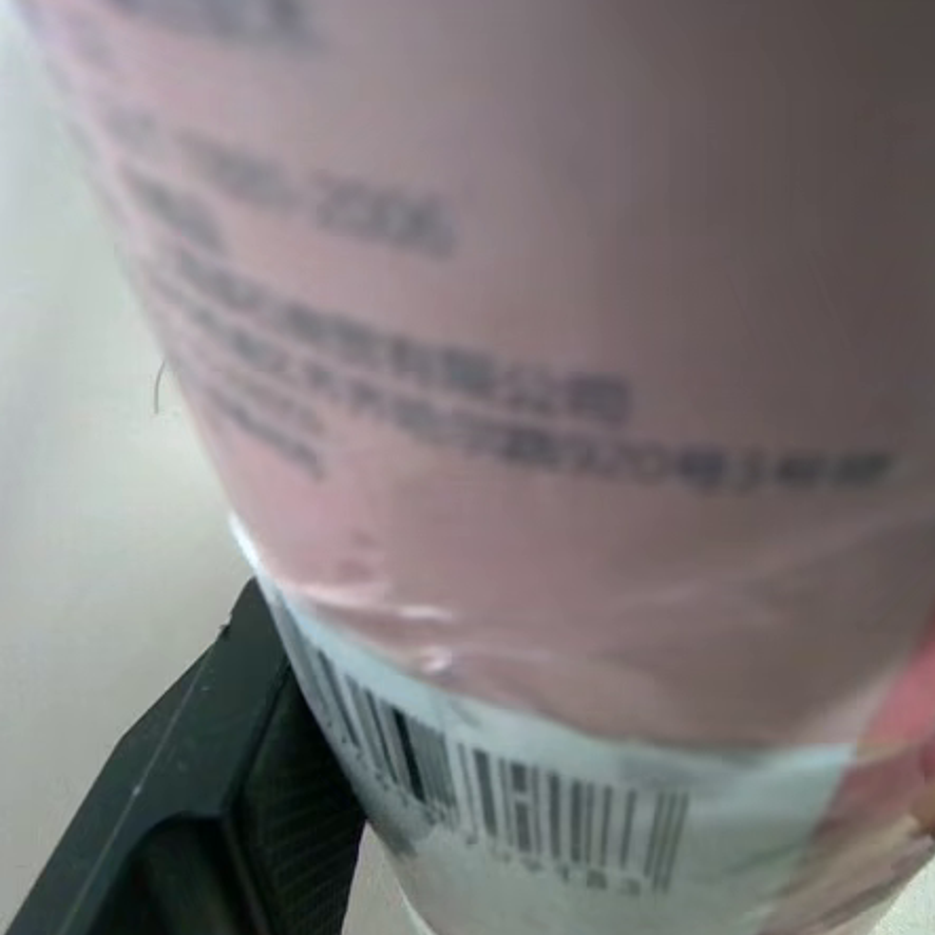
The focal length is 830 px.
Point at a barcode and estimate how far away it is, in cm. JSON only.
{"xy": [528, 826], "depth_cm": 5.6}
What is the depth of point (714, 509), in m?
0.046
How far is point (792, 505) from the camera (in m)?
0.047
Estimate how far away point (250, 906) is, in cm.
6.1
